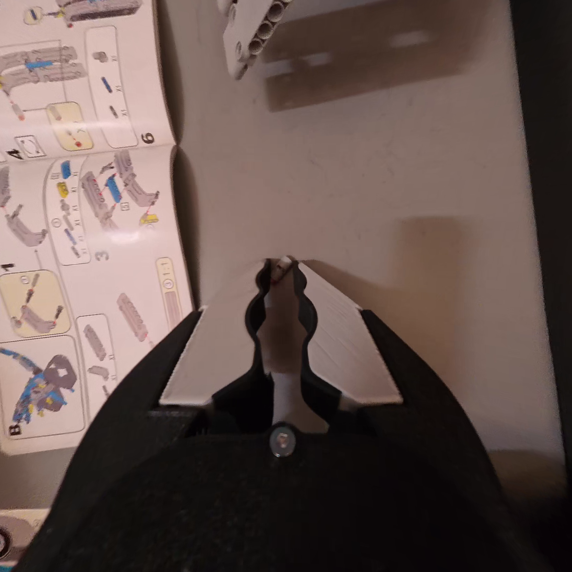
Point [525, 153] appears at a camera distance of 15.9 cm.
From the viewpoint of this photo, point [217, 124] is 15.6 cm away.
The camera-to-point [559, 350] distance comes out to 15.3 cm.
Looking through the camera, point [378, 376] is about 7.0 cm away.
